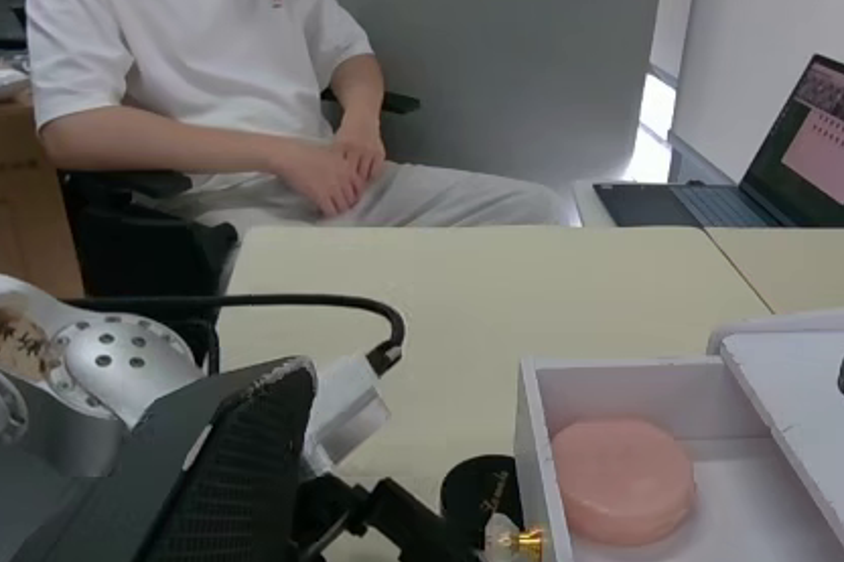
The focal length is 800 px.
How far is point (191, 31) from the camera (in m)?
1.05
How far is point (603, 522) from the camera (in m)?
0.27
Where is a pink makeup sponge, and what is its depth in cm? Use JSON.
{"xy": [625, 481], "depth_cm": 28.6}
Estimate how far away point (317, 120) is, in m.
1.21
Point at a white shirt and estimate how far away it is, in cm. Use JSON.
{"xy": [220, 31], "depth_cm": 107.3}
